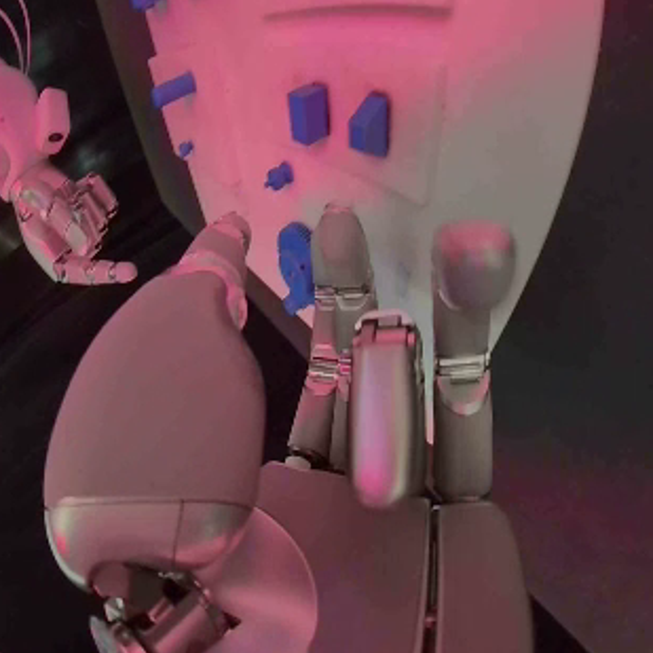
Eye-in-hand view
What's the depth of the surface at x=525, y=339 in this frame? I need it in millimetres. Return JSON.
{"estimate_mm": 129}
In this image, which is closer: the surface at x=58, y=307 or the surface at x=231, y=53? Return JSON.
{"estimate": "surface at x=231, y=53"}
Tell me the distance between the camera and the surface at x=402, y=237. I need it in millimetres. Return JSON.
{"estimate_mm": 151}
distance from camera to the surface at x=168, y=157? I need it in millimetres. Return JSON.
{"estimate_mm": 404}
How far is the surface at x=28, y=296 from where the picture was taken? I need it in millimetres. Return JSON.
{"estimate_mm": 802}
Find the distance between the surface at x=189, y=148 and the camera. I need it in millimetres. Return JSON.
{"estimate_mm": 255}
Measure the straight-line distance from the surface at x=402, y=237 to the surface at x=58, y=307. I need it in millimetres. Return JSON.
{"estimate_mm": 1209}
